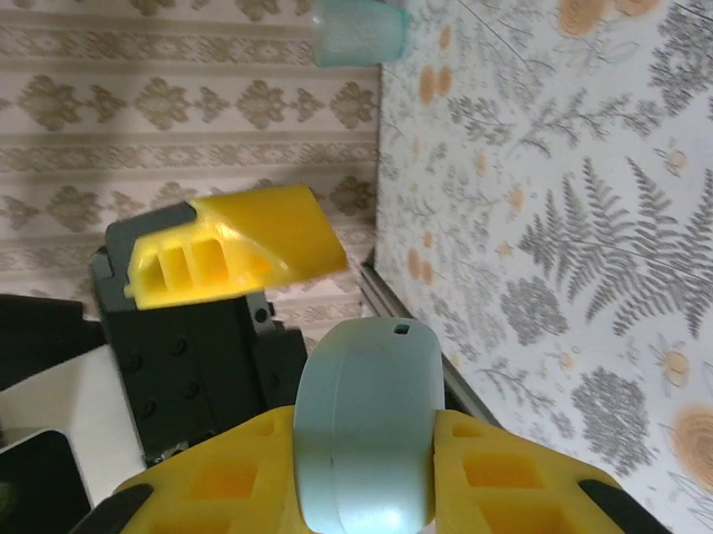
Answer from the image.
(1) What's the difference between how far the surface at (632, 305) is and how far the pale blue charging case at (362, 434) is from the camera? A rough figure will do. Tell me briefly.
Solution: Estimated 6 inches.
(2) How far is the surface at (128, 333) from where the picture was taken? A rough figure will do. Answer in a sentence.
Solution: The camera is 6 inches from the surface at (128, 333).
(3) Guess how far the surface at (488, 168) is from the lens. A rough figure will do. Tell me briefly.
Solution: Roughly 14 inches from the viewpoint.
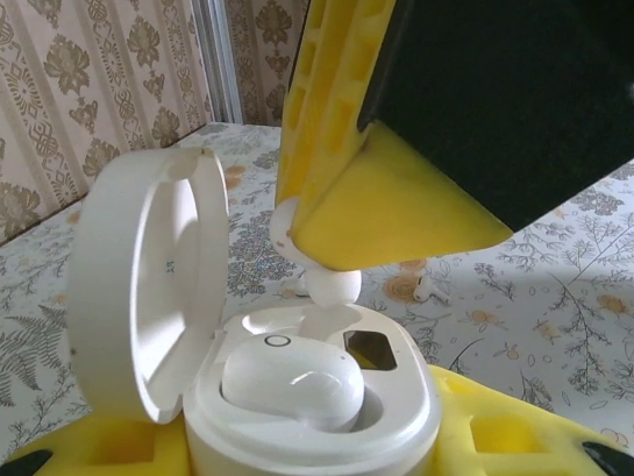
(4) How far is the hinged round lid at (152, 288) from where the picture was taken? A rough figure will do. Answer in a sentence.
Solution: The camera is 3 inches from the hinged round lid at (152, 288).
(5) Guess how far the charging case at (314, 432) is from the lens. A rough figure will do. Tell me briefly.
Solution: Roughly 2 inches from the viewpoint.
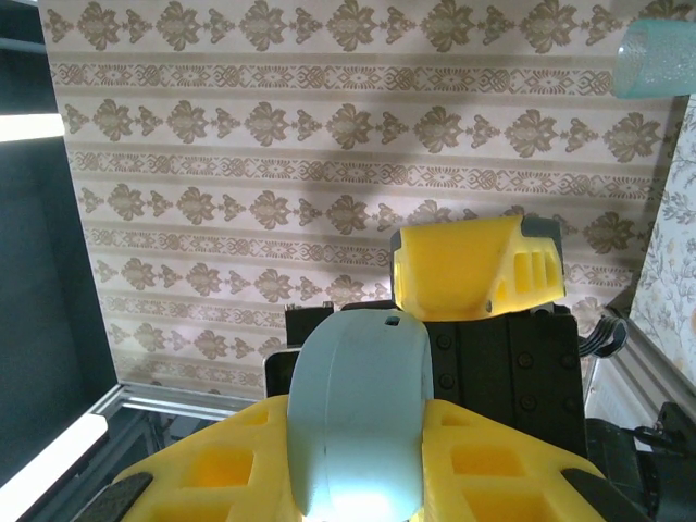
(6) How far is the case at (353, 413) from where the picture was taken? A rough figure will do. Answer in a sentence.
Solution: The camera is 3 inches from the case at (353, 413).
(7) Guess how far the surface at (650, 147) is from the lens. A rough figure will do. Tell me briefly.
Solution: Roughly 24 inches from the viewpoint.
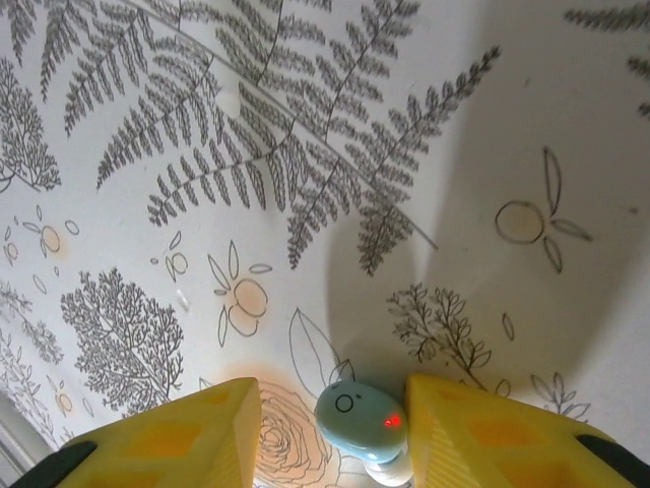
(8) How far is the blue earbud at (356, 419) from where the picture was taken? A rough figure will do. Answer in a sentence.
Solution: The camera is 4 inches from the blue earbud at (356, 419).
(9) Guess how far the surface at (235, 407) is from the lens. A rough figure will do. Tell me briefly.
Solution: Roughly 3 inches from the viewpoint.
